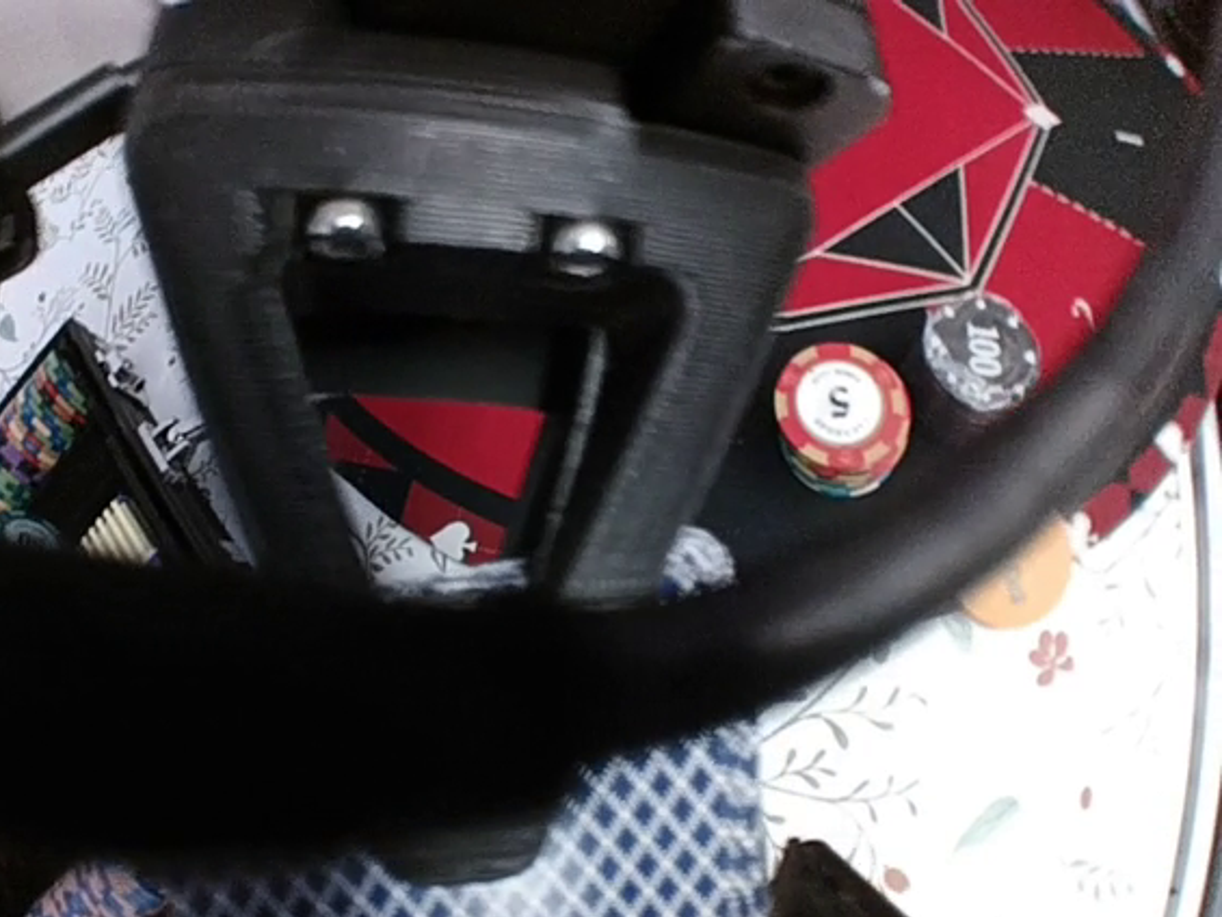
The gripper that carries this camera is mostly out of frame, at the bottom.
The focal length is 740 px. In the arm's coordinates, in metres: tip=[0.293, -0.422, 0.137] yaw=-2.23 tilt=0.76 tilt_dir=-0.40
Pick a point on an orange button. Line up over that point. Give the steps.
Orange button: at (1024, 580)
Spot straight below the gripper: (527, 883)
Gap right in the image ≈ 0.131 m
Gap up in the image ≈ 0.057 m
Image right, in the arm's axes = (cos(yaw), sin(yaw)) = (cos(-2.23), sin(-2.23)) = (-0.612, -0.790)
Image up, in the arm's axes = (-sin(yaw), cos(yaw)) = (0.790, -0.612)
Move = gap right × image right + gap up × image up = 0.131 × (-0.612, -0.790) + 0.057 × (0.790, -0.612) = (-0.035, -0.138) m
Target = tip + move = (0.293, -0.422) + (-0.035, -0.138) = (0.258, -0.560) m
Length of the move = √((-0.035)² + (-0.138)²) = 0.142 m
Already lined up (within 0.02 m)? 0.142 ≥ 0.02, so no
